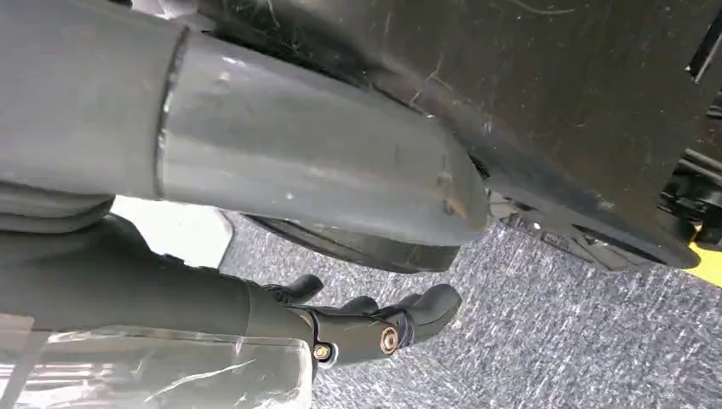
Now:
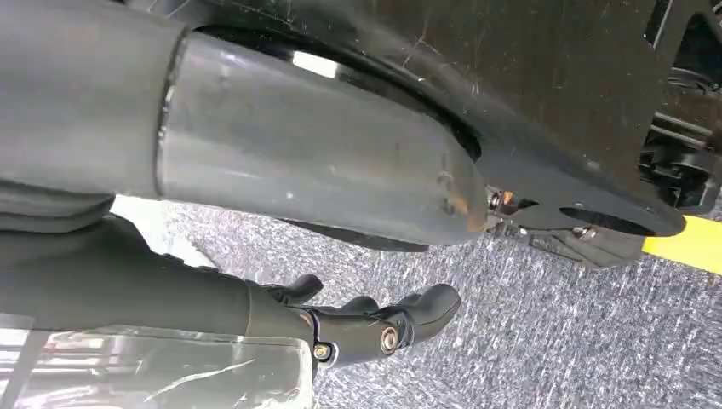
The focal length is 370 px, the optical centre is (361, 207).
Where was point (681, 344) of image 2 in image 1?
[680, 356]
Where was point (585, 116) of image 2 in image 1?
[605, 154]
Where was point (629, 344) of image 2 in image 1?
[628, 349]
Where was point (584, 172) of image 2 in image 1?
[596, 210]
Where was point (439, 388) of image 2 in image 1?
[433, 366]
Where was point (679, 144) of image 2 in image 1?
[707, 181]
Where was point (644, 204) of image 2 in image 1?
[657, 241]
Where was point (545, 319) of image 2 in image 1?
[546, 313]
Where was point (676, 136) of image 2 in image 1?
[705, 173]
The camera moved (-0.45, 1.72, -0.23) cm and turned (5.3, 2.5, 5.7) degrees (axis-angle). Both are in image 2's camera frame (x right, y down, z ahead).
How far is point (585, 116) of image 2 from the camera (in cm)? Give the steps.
Match in image 1: (605, 154)
Lens distortion: small
With the camera's turn undone = (605, 154) rotated by (-5.3, -2.5, -5.7) degrees = (575, 167)
Parallax in y = 167 − 116 = 51 px
Pixels from centre = 167 − 207 = -40 px
Depth = (focal length × move down − pixels from centre × move ahead) / parallax = (370 × 1.72 − (-40) × (-0.23)) / 51 = (636.4 − 9.2) / 51 = 627.2 / 51 = 12.3 cm
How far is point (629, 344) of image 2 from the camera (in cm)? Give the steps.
Match in image 1: (628, 349)
Lens distortion: small
With the camera's turn undone = (628, 349) rotated by (-5.3, -2.5, -5.7) degrees = (628, 357)
Parallax in y = 357 − 344 = 13 px
Pixels from centre = 357 − 207 = 150 px
Depth = (focal length × move down − pixels from centre × move ahead) / parallax = (370 × 1.72 − 150 × (-0.23)) / 13 = (636.4 − (-34.5)) / 13 = 670.9 / 13 = 51.6 cm
